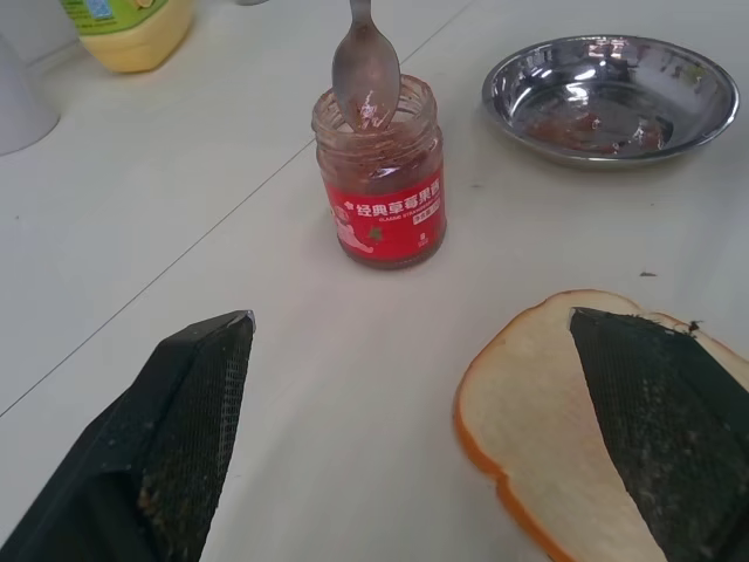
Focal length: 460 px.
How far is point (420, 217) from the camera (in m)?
0.222
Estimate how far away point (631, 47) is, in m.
0.308
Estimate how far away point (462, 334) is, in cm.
21.9
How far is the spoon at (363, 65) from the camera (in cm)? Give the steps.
Real span ≈ 2.7 cm
Opposite edges: (332, 65), (399, 65)
Span in the image = 399 - 332 = 67 px
Distance = focal length × real span / span in the image = 460 × 2.7 / 67 = 18.5 cm
